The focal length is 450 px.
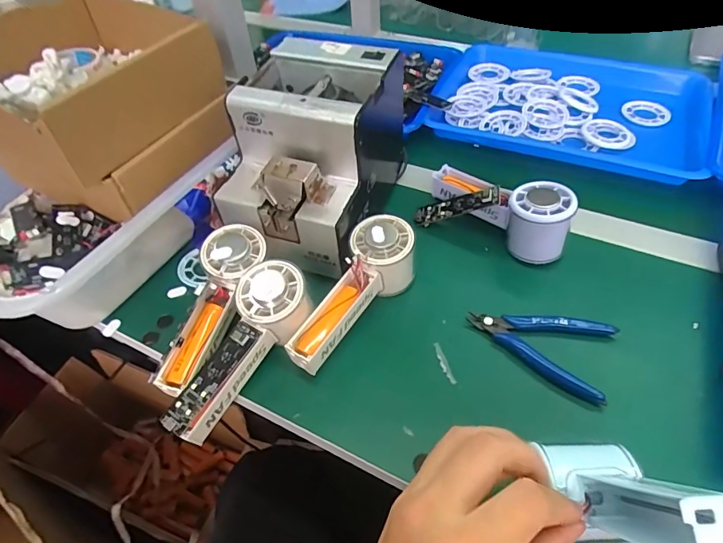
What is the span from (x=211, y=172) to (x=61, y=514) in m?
0.805

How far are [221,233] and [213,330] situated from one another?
0.290ft

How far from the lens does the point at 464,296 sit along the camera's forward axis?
0.429 metres

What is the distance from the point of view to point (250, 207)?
398 mm

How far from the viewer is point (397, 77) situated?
0.434 metres

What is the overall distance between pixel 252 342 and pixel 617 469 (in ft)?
0.853

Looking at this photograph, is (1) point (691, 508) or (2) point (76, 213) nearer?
(1) point (691, 508)

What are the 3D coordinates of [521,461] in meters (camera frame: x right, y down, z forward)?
(0.084, 0.100, 0.239)

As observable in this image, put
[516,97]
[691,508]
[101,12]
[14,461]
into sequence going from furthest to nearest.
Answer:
[14,461], [516,97], [101,12], [691,508]

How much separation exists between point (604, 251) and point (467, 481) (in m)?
0.321

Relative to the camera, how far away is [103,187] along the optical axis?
15.33 inches

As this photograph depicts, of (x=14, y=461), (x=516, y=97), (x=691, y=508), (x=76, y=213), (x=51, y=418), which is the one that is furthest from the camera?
(x=51, y=418)

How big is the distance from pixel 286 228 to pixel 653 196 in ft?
1.482

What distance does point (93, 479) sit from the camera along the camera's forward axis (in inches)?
40.45

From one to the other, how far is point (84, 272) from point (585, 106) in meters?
0.614

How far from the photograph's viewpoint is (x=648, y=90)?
2.091 ft

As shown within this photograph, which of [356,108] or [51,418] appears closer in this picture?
[356,108]

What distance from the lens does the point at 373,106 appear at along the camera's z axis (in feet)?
1.274

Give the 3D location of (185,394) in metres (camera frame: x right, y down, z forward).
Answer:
(-0.132, 0.092, 0.341)

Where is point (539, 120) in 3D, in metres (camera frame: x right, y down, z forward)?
(0.229, -0.195, 0.584)

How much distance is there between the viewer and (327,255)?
417 mm

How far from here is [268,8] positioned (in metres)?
0.942

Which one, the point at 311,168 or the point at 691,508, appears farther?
the point at 311,168
